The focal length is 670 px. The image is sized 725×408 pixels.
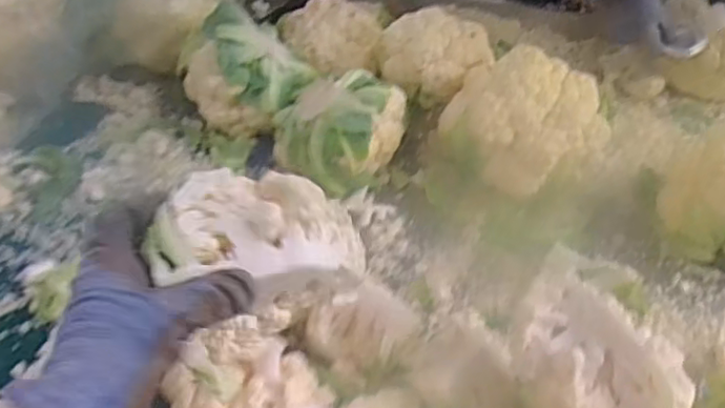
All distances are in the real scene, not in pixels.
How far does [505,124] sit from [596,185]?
0.191m

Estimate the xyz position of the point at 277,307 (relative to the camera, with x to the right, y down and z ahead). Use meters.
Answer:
(-0.051, 0.063, 0.404)

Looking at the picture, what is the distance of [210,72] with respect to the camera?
2.617 ft

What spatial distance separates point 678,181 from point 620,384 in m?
0.376

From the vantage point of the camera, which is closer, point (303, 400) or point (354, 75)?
point (303, 400)

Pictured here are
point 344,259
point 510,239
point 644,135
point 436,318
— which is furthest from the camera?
point 644,135

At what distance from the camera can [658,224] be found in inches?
30.34

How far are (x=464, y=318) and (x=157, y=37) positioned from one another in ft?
1.806

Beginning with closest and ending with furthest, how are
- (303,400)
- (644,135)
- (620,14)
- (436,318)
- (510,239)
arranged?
(303,400)
(436,318)
(510,239)
(644,135)
(620,14)

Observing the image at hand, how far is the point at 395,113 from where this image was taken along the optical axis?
2.525 feet

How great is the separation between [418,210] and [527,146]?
142mm

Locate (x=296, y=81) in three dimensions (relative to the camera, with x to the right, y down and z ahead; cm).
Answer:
(-8.2, -15.2, 83.1)

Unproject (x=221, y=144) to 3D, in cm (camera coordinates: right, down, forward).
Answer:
(-17.1, -7.2, 81.0)

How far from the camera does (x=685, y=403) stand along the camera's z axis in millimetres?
445

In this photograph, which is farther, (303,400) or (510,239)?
(510,239)

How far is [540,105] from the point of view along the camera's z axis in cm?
73.0

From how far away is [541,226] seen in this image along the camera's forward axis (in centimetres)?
75.0

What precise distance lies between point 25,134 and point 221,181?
533 millimetres

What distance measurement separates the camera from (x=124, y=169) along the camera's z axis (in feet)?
2.577

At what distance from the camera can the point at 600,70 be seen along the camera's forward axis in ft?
3.434

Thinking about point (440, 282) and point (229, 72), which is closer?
point (440, 282)

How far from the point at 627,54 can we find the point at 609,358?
0.708 metres

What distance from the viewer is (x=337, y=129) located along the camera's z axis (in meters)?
0.727
